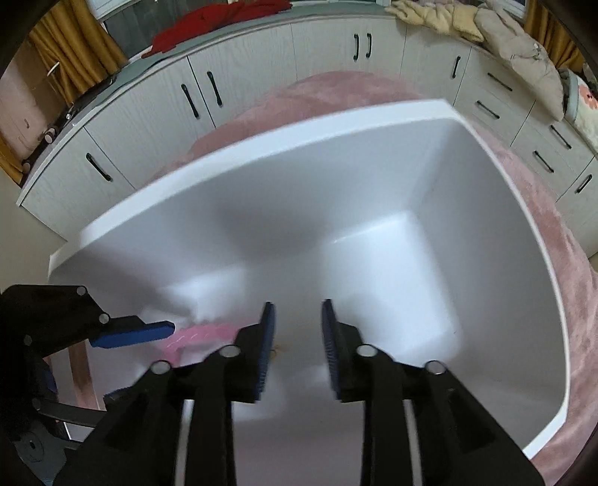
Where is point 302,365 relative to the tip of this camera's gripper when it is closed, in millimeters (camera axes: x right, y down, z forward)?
(2, 44, 13)

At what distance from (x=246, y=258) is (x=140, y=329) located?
95 millimetres

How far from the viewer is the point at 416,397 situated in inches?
2.38

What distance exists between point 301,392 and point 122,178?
82.9 centimetres

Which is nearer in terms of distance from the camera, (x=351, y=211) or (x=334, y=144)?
(x=334, y=144)

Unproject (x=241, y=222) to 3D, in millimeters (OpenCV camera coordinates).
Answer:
(-31, -13, 123)

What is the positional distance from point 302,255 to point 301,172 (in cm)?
8.4

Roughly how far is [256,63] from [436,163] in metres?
0.754

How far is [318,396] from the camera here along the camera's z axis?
0.433 feet

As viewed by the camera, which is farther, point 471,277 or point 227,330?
point 227,330

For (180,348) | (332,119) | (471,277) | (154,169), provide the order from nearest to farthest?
(332,119) → (471,277) → (180,348) → (154,169)

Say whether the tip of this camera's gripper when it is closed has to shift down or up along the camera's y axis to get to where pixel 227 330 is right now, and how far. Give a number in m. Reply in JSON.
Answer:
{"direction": "down", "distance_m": 0.026}

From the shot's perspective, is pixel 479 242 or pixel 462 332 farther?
pixel 462 332

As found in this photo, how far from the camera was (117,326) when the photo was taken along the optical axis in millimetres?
112

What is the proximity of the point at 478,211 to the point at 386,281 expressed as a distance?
8.5cm

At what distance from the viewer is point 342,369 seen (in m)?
0.071

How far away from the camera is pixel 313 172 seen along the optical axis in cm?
10.2

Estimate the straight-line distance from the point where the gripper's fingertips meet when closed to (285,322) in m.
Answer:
0.033

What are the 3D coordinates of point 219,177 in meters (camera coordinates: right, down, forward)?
(-0.033, -0.029, 0.088)

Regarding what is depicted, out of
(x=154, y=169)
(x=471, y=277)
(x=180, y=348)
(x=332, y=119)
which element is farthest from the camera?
(x=154, y=169)

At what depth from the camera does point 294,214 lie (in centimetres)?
13.0

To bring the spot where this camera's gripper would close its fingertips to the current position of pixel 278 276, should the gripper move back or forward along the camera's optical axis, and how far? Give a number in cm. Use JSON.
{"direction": "forward", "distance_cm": 4.0}

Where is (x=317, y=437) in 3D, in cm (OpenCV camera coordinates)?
(1.3, 13.3, 11.9)

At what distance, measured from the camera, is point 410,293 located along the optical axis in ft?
0.502

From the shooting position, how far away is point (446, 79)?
0.704m

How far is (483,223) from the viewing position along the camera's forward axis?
0.093m

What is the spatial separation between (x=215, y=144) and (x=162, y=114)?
511 mm
